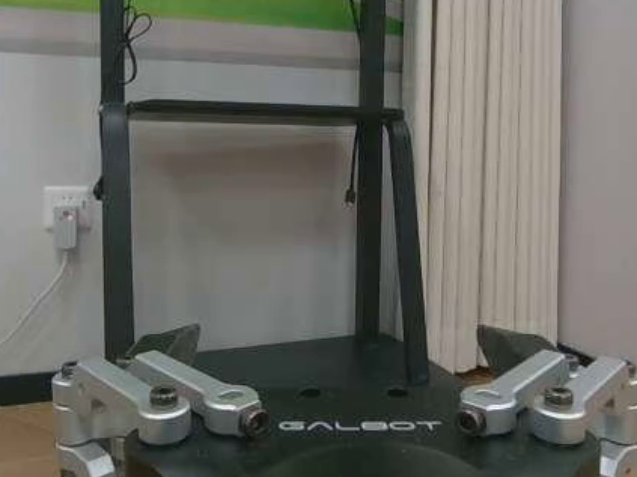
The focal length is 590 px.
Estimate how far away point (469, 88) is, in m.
1.268
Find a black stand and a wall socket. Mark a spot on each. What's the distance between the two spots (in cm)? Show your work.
Black stand: at (369, 118), depth ≈ 106.6 cm
Wall socket: at (79, 197), depth ≈ 116.8 cm
Gap in the image plane ≈ 58.4 cm
Depth gap = 116.8 - 106.6 = 10.2 cm
Total distance = √(gap in the image plane² + depth gap²) = √(58.4² + 10.2²) = 59.3 cm
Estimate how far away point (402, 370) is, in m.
1.143
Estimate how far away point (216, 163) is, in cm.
125.1
